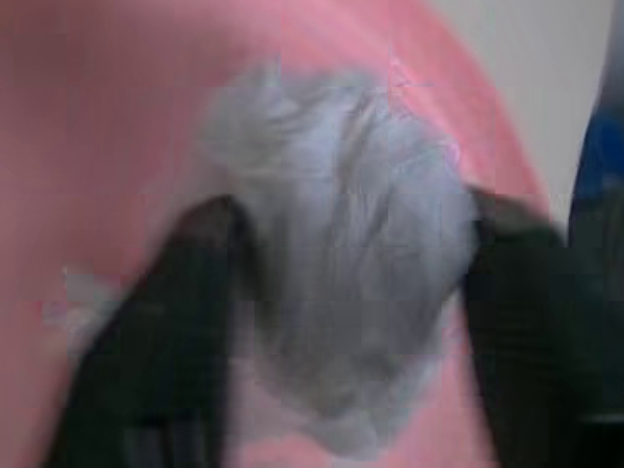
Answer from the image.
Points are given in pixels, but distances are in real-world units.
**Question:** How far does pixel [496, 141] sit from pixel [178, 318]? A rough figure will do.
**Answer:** The distance is about 19 cm.

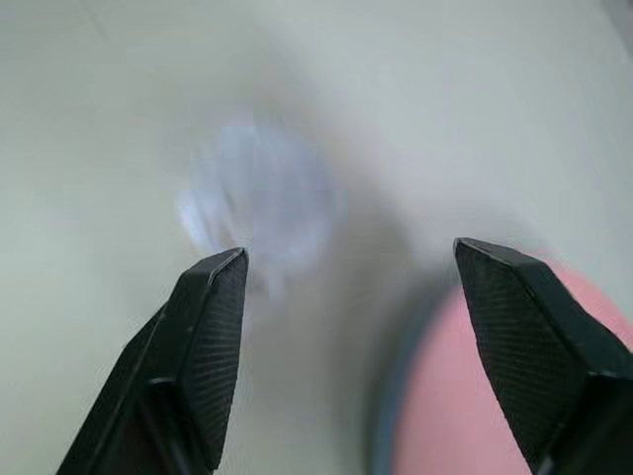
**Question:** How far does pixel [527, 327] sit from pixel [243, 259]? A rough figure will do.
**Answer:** The distance is about 6 cm.

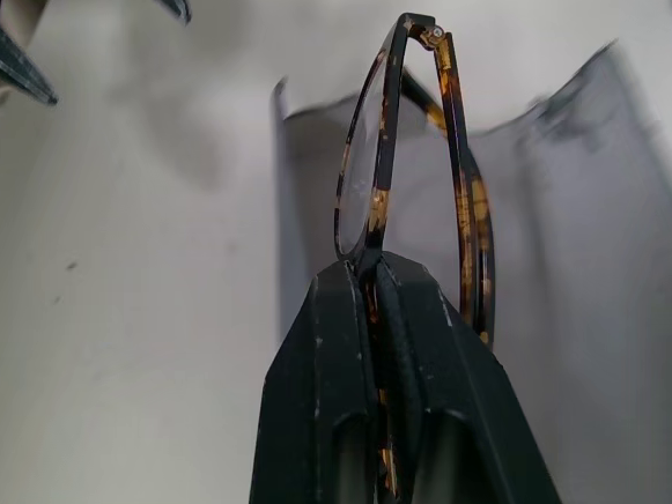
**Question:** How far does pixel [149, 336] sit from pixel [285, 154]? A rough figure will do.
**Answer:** The distance is about 8 cm.

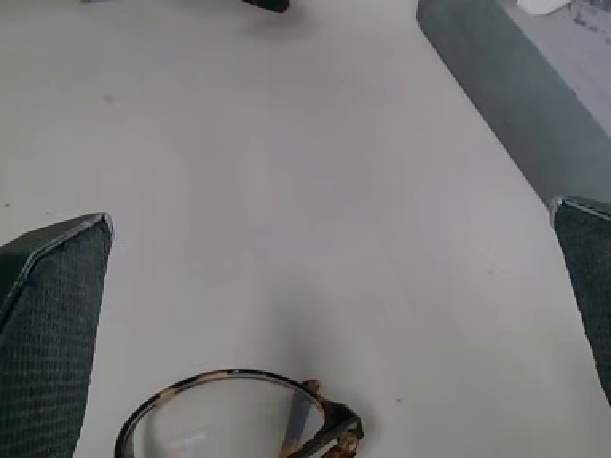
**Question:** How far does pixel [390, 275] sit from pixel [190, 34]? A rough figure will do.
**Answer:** The distance is about 14 cm.

